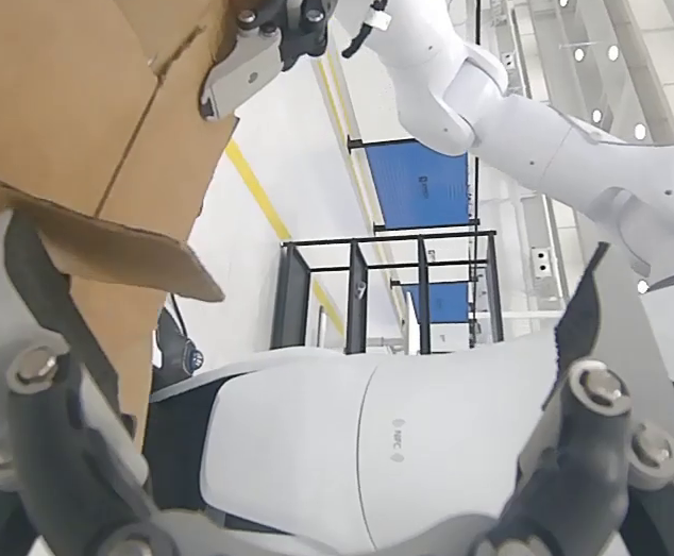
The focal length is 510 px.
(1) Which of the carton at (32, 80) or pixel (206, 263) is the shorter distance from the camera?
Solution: The carton at (32, 80)
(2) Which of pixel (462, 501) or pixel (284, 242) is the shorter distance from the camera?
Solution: Pixel (462, 501)
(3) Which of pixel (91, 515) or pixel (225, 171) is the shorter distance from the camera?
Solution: Pixel (91, 515)
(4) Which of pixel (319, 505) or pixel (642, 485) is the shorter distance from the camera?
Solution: Pixel (642, 485)
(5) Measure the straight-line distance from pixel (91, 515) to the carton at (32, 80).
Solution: 4.2 inches
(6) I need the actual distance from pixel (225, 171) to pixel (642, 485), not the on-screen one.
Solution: 83.1 inches
